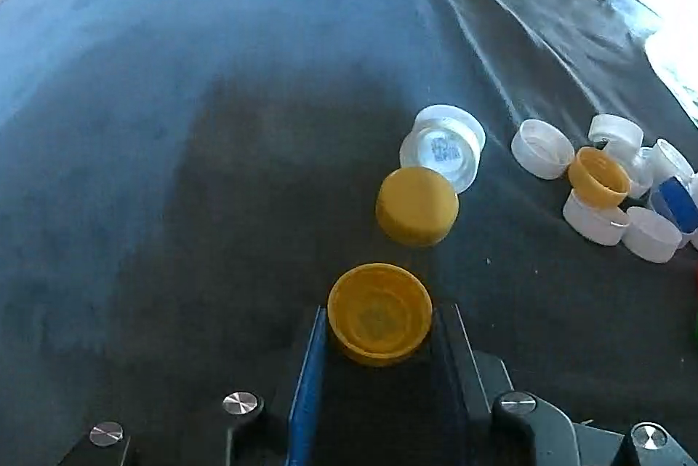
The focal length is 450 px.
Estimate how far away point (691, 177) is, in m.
0.201
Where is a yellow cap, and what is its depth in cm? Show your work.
Position in the image: (415, 198)
Endpoints: (378, 191), (453, 222)
Apparent size = √((453 − 378)² + (222 − 191)²) = 81 px
Real size ≈ 2.8 cm
Depth = focal length × real size ÷ apparent size = 450 × 2.8 ÷ 81 = 15.6 cm
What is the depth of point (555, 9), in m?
0.373
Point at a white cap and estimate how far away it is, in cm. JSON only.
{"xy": [544, 152], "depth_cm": 18.7}
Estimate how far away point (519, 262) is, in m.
0.159
